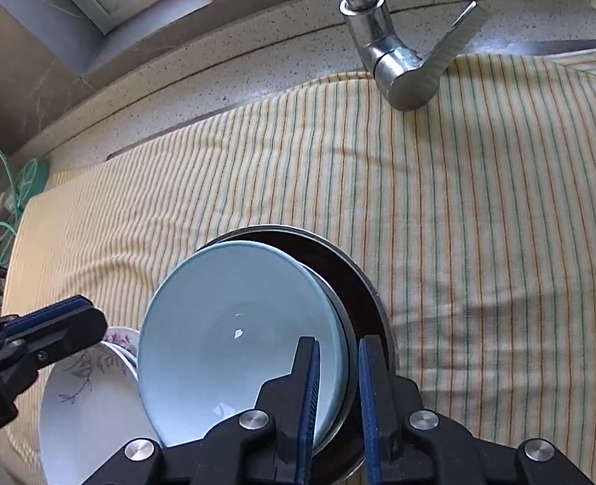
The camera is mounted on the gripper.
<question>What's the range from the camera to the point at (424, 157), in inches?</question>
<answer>~9.9 inches.</answer>
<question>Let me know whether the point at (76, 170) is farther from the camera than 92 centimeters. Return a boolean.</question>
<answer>False</answer>
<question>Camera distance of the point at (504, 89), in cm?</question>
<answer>~24.8 centimeters.</answer>
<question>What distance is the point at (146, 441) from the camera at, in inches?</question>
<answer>~2.8 inches.</answer>
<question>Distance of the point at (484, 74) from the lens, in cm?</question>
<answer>~25.7 centimeters.</answer>
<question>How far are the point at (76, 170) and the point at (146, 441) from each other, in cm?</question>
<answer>~59.1 centimeters.</answer>
